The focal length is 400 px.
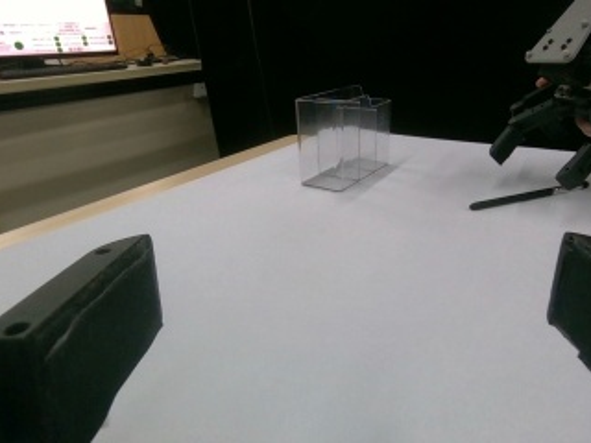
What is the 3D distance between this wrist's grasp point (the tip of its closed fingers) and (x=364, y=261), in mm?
214

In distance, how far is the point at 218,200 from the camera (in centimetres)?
45.9

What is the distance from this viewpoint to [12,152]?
135.4cm

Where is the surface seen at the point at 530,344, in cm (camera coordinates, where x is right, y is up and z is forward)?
(13.7, -7.2, 22.6)

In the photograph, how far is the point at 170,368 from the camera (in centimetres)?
23.0

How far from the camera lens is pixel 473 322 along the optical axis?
0.808 ft

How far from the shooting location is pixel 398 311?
26.1 centimetres

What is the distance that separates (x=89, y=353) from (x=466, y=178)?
0.481 meters

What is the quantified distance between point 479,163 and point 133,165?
1454mm

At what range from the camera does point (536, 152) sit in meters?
0.547

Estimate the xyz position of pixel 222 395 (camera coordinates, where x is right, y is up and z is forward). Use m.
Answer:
(-0.038, -0.091, 0.209)

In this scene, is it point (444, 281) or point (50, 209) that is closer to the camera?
point (444, 281)

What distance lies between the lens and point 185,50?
5.850ft

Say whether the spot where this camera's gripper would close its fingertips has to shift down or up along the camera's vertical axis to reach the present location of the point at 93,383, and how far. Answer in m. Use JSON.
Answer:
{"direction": "down", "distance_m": 0.019}

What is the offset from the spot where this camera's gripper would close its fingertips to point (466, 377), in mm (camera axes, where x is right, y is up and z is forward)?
(76, -75, 95)

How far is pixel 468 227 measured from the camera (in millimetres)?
360

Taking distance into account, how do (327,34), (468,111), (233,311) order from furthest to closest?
(327,34) > (468,111) > (233,311)

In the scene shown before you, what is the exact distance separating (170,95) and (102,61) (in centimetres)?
31.4

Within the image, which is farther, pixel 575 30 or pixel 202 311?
pixel 575 30

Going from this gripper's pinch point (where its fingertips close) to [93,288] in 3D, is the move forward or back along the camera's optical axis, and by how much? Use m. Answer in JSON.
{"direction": "back", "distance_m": 0.044}

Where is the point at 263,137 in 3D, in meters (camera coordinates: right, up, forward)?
(-0.105, 0.277, 1.331)

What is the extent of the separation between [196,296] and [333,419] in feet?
0.466

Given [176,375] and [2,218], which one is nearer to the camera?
[176,375]

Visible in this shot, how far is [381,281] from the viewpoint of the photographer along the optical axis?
11.54 inches

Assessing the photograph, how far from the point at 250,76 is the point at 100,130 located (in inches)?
25.65

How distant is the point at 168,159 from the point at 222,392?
5.460ft

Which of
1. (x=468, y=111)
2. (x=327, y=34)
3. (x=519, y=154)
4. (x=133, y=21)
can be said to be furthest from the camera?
(x=133, y=21)
